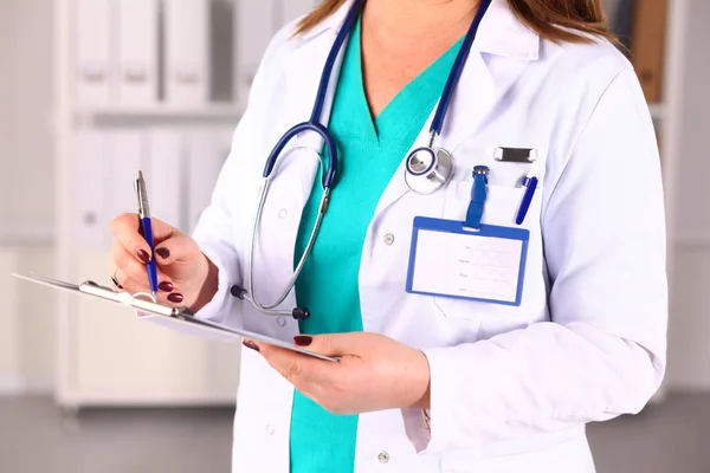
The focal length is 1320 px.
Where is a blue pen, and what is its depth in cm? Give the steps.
Location: (147, 231)
Edge pixels: (139, 172), (155, 296)
Size in pixels = √((155 - 139)² + (296 - 172)²) = 125 px
True size ≈ 12.4 cm
Depth = focal length · true size / size in pixels = 1320 · 12.4 / 125 = 130.9 cm
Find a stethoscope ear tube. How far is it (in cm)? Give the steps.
Location: (295, 134)
Edge pixels: (275, 147), (336, 155)
Size in pixels = √((336 - 275)² + (155 - 147)²) = 62 px
True size ≈ 6.6 cm
Depth = focal length · true size / size in pixels = 1320 · 6.6 / 62 = 140.5 cm
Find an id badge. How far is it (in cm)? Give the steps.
Location: (468, 261)
Edge pixels: (410, 254), (524, 267)
Size in pixels = √((524 - 410)² + (267 - 254)²) = 115 px
True size ≈ 11.3 cm
Depth = focal length · true size / size in pixels = 1320 · 11.3 / 115 = 129.7 cm
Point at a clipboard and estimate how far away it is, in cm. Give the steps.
Location: (163, 311)
Edge pixels: (12, 273), (339, 358)
Size in pixels = √((339 - 12)² + (358 - 273)²) = 338 px
True size ≈ 29.6 cm
Depth = focal length · true size / size in pixels = 1320 · 29.6 / 338 = 115.6 cm
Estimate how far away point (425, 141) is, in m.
1.335
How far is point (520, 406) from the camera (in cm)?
121.6
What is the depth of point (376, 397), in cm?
115.8
